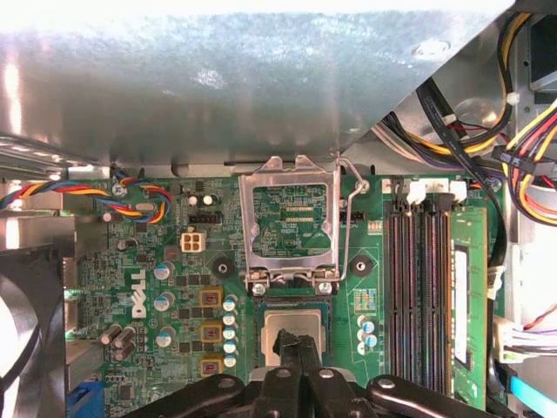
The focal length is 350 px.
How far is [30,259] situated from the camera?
0.401 ft

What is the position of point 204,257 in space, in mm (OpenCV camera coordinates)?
(-40, 24, 189)

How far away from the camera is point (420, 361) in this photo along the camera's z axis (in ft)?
0.616

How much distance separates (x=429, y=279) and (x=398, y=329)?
3.2 cm

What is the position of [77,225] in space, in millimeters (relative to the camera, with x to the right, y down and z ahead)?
(-94, 6, 160)

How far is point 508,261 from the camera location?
20.0cm

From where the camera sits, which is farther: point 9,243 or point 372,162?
point 372,162

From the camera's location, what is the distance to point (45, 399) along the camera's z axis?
13.4 centimetres

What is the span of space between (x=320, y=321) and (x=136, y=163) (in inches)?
5.25

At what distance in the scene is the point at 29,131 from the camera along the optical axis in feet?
0.379

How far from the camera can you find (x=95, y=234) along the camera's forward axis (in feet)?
0.579

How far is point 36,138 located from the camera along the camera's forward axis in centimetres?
12.4

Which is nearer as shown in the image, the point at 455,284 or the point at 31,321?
the point at 31,321

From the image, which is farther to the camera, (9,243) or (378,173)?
(378,173)

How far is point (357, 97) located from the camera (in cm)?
8.5

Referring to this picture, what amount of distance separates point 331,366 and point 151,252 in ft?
0.381

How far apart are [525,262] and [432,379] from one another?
0.287 ft

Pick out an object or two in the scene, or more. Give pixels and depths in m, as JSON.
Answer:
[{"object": "green motherboard", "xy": [166, 262], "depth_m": 0.188}, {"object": "cpu", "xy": [296, 321], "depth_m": 0.182}, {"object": "black fan", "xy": [26, 331], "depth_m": 0.127}]
